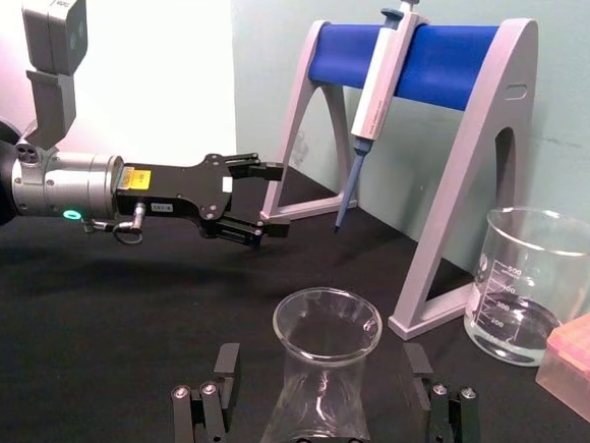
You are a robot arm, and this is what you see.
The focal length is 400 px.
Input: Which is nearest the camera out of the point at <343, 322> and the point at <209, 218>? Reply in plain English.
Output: The point at <343, 322> is in front.
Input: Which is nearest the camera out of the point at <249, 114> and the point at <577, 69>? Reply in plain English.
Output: The point at <577, 69> is in front.
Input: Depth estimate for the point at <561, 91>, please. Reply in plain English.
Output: 357mm or so.
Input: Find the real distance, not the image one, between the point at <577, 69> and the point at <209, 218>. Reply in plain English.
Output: Roughly 342mm in a straight line.
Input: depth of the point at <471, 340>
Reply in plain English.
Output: The point at <471, 340> sits about 371mm away.
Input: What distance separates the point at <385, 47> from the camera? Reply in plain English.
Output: 371mm, roughly.
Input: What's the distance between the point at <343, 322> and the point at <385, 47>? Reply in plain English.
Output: I get 287mm.
